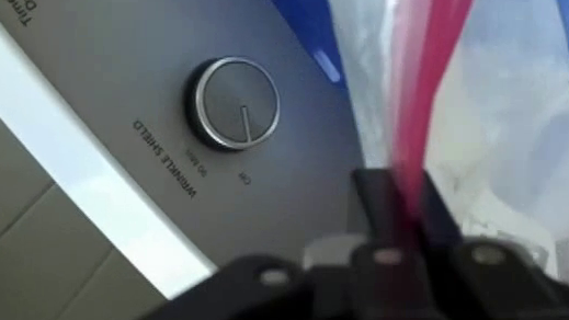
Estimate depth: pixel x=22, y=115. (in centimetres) 40.5
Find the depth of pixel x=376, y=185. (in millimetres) 157
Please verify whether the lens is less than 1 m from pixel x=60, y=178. Yes
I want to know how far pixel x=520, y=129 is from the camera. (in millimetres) 181
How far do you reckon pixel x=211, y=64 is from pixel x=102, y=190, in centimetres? 8.7
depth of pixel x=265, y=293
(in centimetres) 11.5
